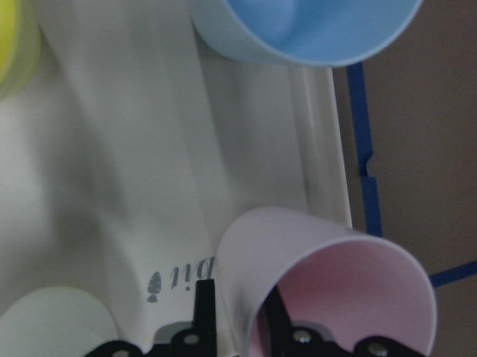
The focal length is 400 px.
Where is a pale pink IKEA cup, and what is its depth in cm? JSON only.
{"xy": [348, 281], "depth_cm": 18.3}
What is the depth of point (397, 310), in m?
0.16
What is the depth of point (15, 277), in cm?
19.8
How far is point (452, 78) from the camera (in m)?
0.24
